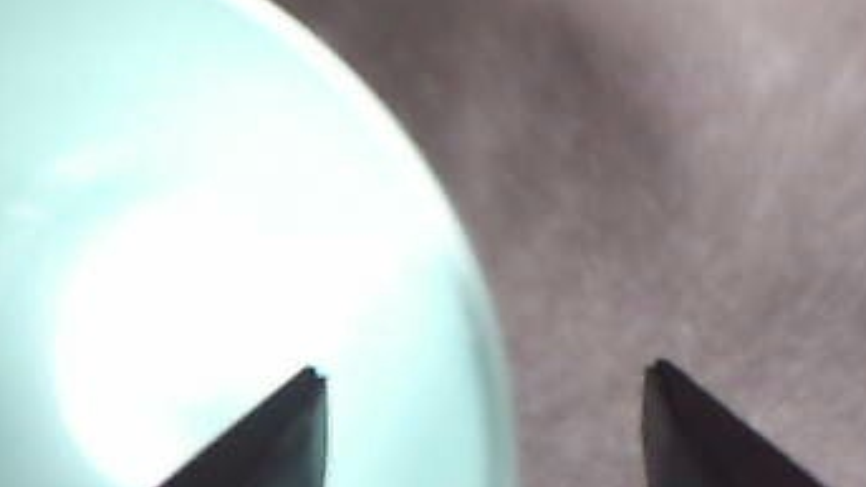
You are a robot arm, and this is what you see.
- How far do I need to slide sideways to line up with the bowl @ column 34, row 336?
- Left by 72mm.
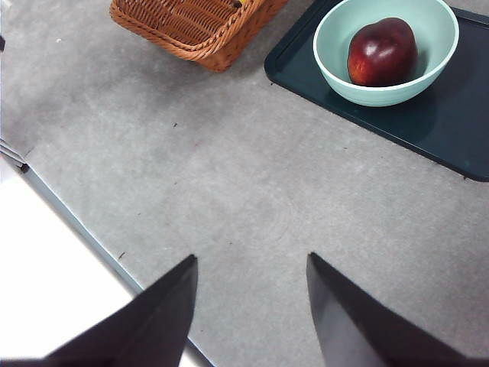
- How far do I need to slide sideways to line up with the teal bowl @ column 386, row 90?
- Right by 111mm.
